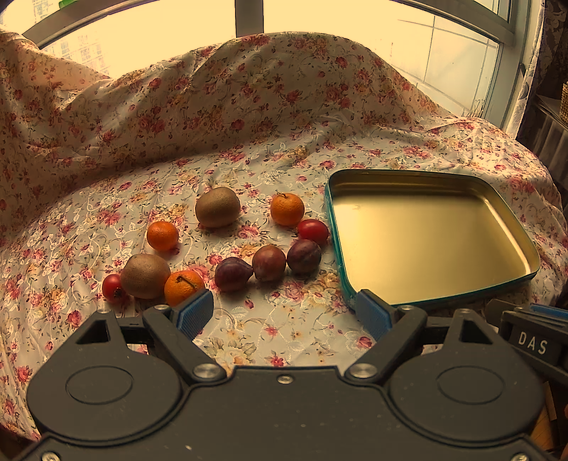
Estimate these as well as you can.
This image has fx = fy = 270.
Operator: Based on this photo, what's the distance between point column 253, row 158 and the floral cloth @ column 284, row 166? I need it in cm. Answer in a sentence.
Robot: That's roughly 5.8 cm.
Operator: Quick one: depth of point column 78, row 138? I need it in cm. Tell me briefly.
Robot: Roughly 38.4 cm.
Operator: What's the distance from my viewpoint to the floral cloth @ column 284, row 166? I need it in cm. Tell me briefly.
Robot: 42.6 cm, roughly.
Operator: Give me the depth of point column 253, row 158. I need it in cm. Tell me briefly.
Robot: 43.9 cm.
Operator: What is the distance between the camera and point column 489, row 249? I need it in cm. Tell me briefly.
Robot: Roughly 29.9 cm from the viewpoint.
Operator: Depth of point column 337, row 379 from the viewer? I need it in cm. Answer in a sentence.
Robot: I'd say 5.7 cm.
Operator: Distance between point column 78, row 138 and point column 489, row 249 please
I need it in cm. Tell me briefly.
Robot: ~74.4 cm
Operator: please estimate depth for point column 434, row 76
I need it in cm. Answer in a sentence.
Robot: Its depth is about 111.6 cm.
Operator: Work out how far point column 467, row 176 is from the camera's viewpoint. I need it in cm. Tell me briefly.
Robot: Looks like 36.5 cm.
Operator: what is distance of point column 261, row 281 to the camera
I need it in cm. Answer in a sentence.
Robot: That's 28.1 cm.
